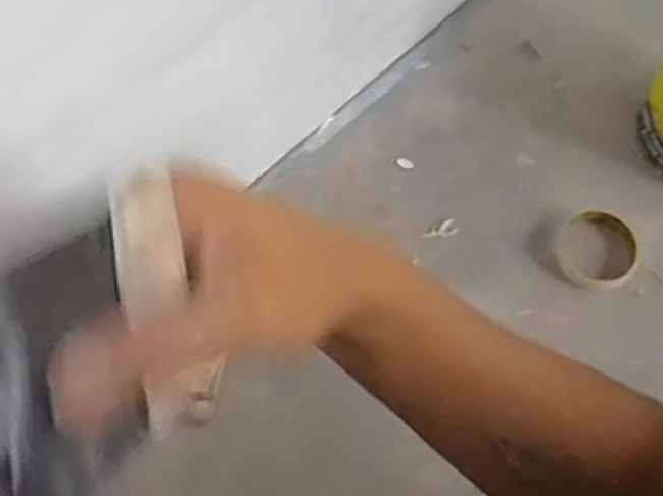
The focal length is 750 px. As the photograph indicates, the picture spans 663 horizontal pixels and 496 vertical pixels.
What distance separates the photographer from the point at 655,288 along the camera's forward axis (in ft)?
2.52

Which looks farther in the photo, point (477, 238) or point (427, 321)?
point (477, 238)

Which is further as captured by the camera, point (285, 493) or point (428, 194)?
point (428, 194)

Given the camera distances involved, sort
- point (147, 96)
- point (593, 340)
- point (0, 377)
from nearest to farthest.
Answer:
point (0, 377)
point (147, 96)
point (593, 340)

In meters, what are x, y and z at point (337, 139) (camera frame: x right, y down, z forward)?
(0.007, -0.122, 0.839)

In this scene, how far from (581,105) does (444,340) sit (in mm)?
598

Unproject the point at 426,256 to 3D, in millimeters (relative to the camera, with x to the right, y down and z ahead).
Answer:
(98, 9, 780)

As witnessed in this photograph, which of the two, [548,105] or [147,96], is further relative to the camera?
[548,105]

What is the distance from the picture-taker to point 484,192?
0.81 m

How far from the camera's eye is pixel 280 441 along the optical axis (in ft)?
2.34

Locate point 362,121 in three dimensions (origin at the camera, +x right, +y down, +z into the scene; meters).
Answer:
(0.035, -0.144, 0.850)

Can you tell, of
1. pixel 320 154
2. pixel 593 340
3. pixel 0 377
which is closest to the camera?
pixel 0 377

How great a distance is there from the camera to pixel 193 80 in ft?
2.16

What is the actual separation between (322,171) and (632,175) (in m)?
0.35

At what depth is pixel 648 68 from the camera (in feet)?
2.71

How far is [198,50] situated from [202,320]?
463 mm

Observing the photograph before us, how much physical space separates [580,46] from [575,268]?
0.928 feet

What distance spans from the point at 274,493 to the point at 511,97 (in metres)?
0.49

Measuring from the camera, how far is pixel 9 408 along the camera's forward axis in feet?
0.67

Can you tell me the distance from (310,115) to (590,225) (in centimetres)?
31.8

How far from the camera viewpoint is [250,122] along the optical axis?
721 millimetres

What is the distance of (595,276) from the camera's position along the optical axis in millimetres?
770

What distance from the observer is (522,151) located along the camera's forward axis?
2.694 ft
